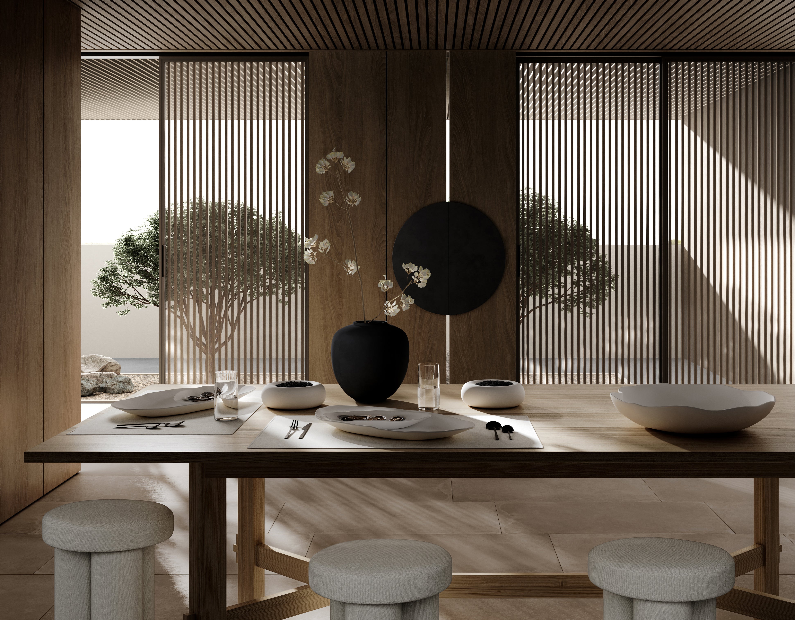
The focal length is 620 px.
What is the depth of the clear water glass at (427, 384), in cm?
184.1
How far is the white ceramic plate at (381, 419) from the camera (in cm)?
168.2
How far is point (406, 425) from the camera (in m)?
1.54
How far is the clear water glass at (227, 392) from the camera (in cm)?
172.5
